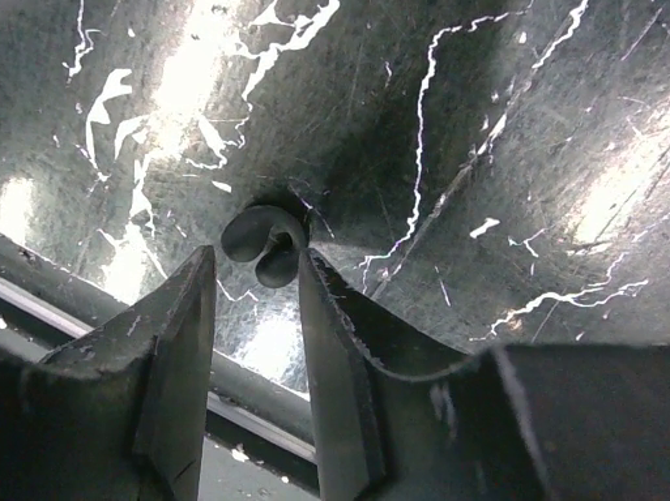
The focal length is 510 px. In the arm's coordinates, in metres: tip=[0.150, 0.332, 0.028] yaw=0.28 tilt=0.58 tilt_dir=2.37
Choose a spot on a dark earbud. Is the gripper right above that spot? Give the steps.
Dark earbud: pixel (261, 227)
Spot straight below the gripper: (263, 245)
Error right in the picture ≈ -0.001 m
Error up in the picture ≈ 0.005 m
Picture right, in the arm's axes = (cos(yaw), sin(yaw)) = (cos(0.28), sin(0.28)) = (0.961, 0.276)
Picture up, in the arm's axes = (-sin(yaw), cos(yaw)) = (-0.276, 0.961)
Move = error right * picture right + error up * picture up = -0.001 * (0.961, 0.276) + 0.005 * (-0.276, 0.961) = (-0.002, 0.005) m
Target = tip + move = (0.150, 0.332) + (-0.002, 0.005) = (0.148, 0.337) m
Length of the move = sqrt((-0.002)^2 + 0.005^2) = 0.005 m
Lined up (within 0.02 m)? 0.005 < 0.02, so yes
